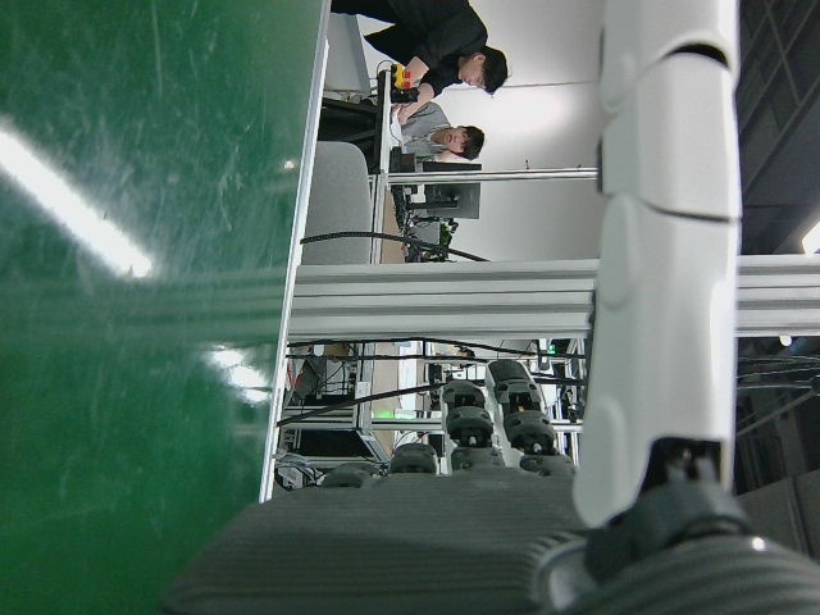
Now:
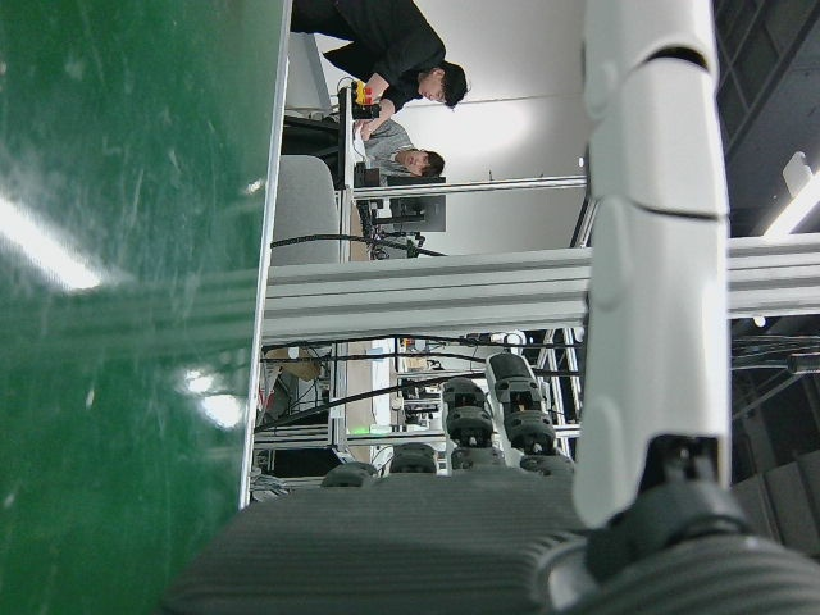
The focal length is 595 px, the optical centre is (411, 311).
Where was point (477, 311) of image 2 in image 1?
[499, 319]
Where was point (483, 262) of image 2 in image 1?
[508, 269]
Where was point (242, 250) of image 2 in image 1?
[272, 261]
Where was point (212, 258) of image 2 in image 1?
[243, 272]
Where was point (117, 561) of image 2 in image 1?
[147, 563]
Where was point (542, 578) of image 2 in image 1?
on the gripper
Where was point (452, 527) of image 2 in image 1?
on the gripper
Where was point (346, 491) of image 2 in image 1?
on the gripper
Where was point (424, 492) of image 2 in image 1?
on the gripper
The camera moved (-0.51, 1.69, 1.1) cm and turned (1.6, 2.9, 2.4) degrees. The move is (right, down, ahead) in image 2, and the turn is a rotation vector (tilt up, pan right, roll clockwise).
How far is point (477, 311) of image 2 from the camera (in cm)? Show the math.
Same point in image 1: (499, 319)
Lens distortion: small
Corrected for the turn = (499, 319) rotated by (-1.6, -2.9, -2.4) degrees = (469, 332)
Parallax in y = 332 − 311 = 21 px
Pixels from centre = 332 − 311 = 21 px
Depth = (focal length × move down − pixels from centre × move ahead) ÷ parallax = (595 × 1.69 − 21 × 1.1) ÷ 21 = (1005.55 − 23.1) ÷ 21 = 982.45 ÷ 21 = 46.8 cm
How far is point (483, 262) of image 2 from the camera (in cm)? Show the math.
Same point in image 1: (508, 269)
Lens distortion: small
Corrected for the turn = (508, 269) rotated by (-1.6, -2.9, -2.4) degrees = (476, 283)
Parallax in y = 283 − 262 = 21 px
Pixels from centre = 283 − 311 = -28 px
Depth = (focal length × move down − pixels from centre × move ahead) ÷ parallax = (595 × 1.69 − (-28) × 1.1) ÷ 21 = (1005.55 − (-30.8)) ÷ 21 = 1036.35 ÷ 21 = 49.3 cm
